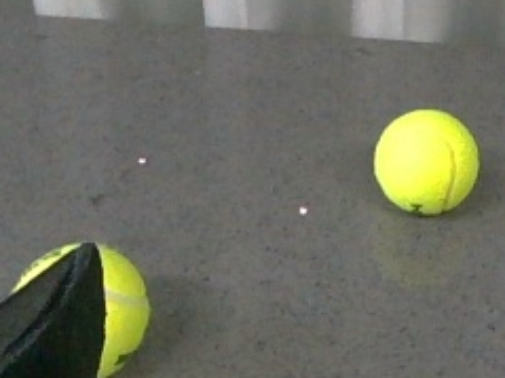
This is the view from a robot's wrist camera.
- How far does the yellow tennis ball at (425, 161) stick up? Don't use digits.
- sixty-three millimetres
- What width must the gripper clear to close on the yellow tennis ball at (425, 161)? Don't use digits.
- sixty-six millimetres
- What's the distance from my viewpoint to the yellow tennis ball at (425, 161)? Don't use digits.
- five hundred twenty-two millimetres
